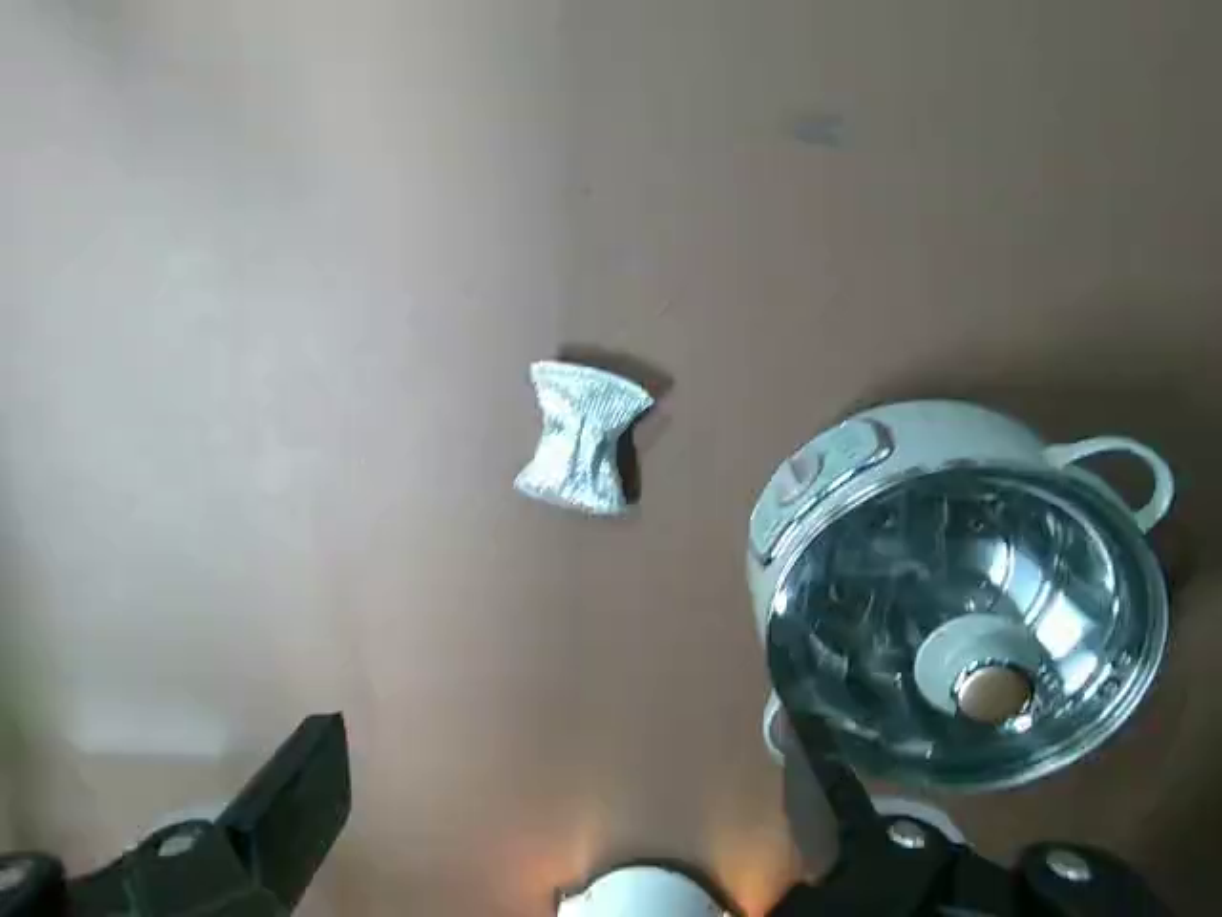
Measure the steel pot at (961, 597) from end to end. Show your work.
Actual size ≈ 26.3 cm
Opposite edges: (946, 785), (966, 404)
Size in pixels = √((966 - 946)² + (785 - 404)²) = 382 px
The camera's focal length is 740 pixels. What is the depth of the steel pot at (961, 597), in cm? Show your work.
Depth = focal length × actual size / size in pixels = 740 × 26.3 / 382 = 50.9 cm
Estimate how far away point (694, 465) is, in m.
0.59
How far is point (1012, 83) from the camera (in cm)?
47.3
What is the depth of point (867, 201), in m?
0.51
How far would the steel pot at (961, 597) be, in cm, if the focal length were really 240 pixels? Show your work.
Depth = focal length × actual size / size in pixels = 240 × 26.3 / 382 = 16.5 cm
